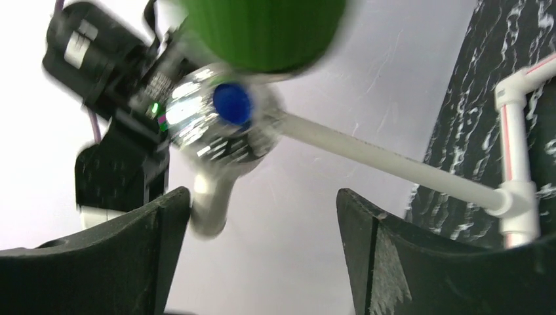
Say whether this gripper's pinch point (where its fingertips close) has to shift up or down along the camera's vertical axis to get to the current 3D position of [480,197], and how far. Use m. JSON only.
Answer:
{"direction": "down", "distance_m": 0.026}

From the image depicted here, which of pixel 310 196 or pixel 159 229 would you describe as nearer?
pixel 159 229

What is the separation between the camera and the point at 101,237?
0.081 meters

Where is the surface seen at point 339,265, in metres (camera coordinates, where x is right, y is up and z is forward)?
(0.146, -0.249, 0.673)

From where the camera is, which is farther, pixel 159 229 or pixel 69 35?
pixel 69 35

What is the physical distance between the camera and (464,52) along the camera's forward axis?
0.571 m

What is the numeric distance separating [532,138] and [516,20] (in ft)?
0.752

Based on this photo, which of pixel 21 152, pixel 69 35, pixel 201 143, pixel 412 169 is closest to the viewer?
pixel 201 143

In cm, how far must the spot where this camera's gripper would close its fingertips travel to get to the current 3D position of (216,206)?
2.5

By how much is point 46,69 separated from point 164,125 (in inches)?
3.99

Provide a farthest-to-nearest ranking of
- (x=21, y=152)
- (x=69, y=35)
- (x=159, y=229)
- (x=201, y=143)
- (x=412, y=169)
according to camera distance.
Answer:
(x=21, y=152) → (x=412, y=169) → (x=69, y=35) → (x=201, y=143) → (x=159, y=229)

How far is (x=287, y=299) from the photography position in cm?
66.5

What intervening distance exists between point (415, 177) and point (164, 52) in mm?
290

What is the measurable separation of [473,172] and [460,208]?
0.204 ft

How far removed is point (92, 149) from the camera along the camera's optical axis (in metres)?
0.230

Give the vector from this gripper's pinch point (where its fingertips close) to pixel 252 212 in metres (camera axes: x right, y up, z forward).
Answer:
(-0.050, -0.100, 0.491)

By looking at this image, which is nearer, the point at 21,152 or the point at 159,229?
the point at 159,229

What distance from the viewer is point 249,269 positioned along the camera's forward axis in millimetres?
649

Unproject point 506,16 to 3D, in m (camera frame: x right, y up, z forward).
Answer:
(0.399, 0.252, 0.492)

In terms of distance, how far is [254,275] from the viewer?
652 millimetres

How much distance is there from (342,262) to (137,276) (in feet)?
2.125

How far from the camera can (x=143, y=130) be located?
23.3cm

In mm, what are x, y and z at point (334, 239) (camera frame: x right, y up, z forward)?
(132, -185, 666)

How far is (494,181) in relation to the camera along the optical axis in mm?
415

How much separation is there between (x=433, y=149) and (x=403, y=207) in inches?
5.50

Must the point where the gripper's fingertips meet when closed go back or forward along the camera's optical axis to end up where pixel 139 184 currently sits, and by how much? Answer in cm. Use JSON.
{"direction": "forward", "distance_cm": 8.9}

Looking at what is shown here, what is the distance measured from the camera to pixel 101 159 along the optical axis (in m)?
0.229
